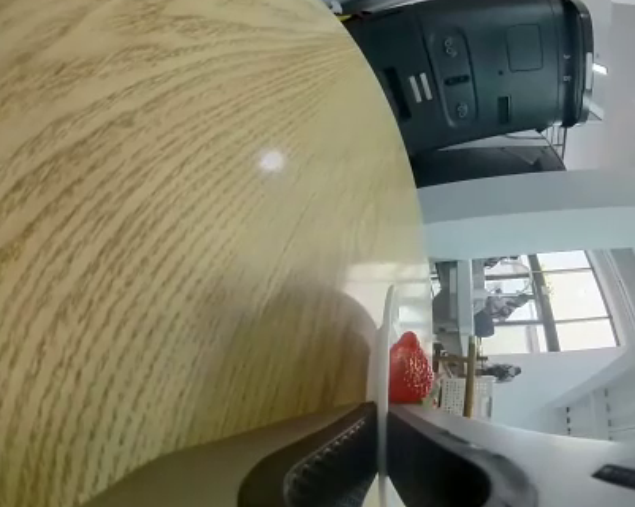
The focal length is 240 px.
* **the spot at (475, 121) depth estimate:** 24.7 in
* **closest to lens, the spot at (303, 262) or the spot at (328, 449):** the spot at (328, 449)
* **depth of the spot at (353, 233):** 5.4 in
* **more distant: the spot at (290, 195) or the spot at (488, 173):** the spot at (488, 173)
